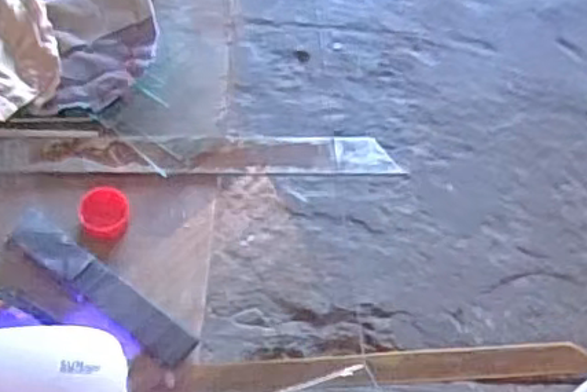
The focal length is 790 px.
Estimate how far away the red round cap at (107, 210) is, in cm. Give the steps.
Opposite edges: (105, 185), (105, 241)
Real span ≈ 4.6 cm
Span in pixels = 241 - 185 = 56 px
Depth = focal length · real span / span in pixels = 790 · 4.6 / 56 = 64.9 cm
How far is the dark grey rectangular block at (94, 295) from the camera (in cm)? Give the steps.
Opposite edges: (18, 222), (188, 359)
Real span ≈ 17.3 cm
Span in pixels = √((188 - 18)² + (359 - 222)²) = 218 px
Depth = focal length · real span / span in pixels = 790 · 17.3 / 218 = 62.7 cm
